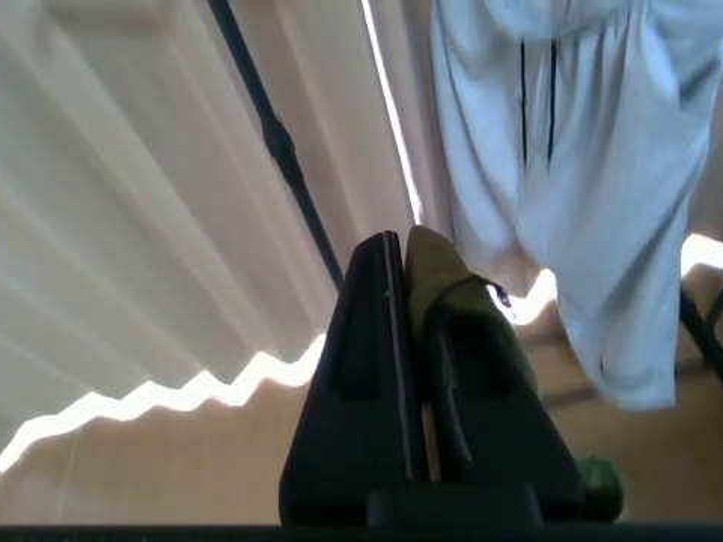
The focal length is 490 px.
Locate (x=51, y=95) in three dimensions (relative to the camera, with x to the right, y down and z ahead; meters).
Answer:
(-0.397, -0.226, 0.630)

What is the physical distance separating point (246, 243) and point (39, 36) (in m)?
0.419

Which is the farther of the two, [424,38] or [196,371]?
[196,371]

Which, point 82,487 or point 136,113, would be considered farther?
point 82,487

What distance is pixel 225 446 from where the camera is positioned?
120.2 cm

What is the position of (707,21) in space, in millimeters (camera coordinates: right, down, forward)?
(214, -154, 297)

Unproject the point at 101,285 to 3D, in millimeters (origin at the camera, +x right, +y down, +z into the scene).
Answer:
(-490, 27, 930)

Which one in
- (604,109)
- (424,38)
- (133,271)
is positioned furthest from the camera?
(133,271)

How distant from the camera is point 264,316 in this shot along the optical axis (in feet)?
3.473

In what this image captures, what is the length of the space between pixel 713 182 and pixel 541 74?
0.586 meters

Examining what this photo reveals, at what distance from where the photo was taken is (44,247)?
0.838 metres

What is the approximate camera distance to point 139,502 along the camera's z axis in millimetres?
1176

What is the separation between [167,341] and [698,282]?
1206 mm

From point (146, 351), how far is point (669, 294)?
3.372ft

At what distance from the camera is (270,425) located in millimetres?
1202

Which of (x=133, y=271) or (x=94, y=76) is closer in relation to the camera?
(x=94, y=76)

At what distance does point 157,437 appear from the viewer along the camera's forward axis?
1.267 m

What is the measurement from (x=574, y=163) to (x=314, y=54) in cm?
34.6

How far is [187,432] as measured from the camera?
1250 millimetres

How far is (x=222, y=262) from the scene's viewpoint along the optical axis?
912 mm

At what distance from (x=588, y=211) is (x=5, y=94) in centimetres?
73.0

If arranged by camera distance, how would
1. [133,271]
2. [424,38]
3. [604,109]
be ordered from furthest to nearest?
[133,271]
[424,38]
[604,109]

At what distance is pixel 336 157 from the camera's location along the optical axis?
0.752 meters
